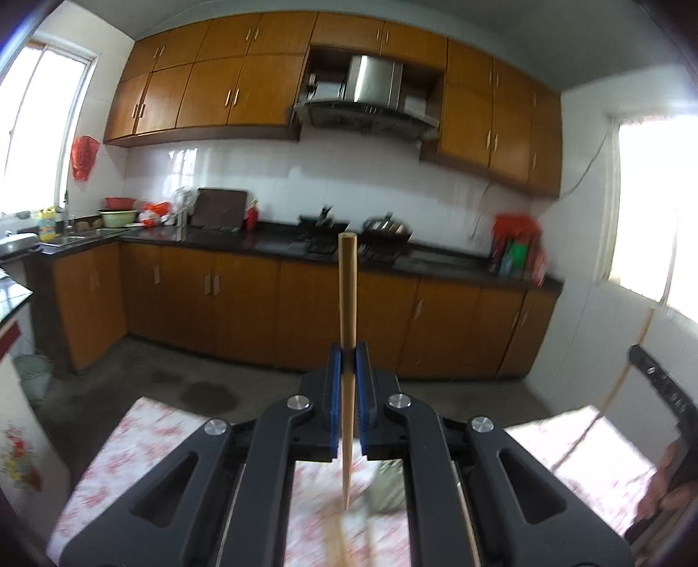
Find the distance between the spot at (188, 450) and the spot at (281, 144). Give it in metres. Return JSON. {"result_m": 2.02}
More than 0.034m between the camera and the spot at (188, 450)? Return JSON. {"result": true}
In this image, which is closer: the spot at (281, 144) or the spot at (401, 58)? Return JSON. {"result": "spot at (401, 58)"}
The spot at (218, 115) and the spot at (222, 213): which is further from the camera? Return JSON. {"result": "spot at (222, 213)"}
Tell me how much more distant the spot at (516, 260) is than the spot at (467, 295). Give it in metres. Return JSON. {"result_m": 0.30}
